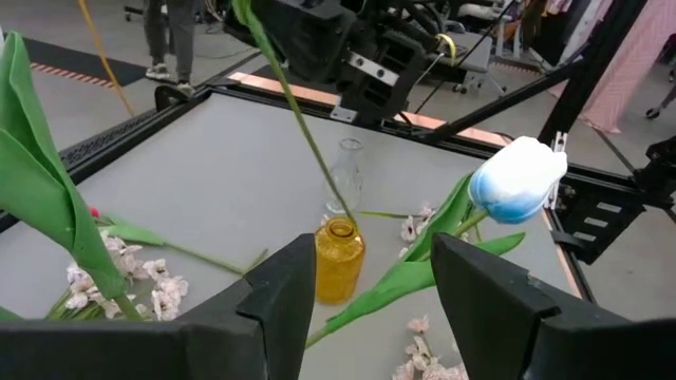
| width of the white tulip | 3cm |
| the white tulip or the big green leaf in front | The big green leaf |
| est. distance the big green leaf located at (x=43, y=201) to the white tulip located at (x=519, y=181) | 19cm |
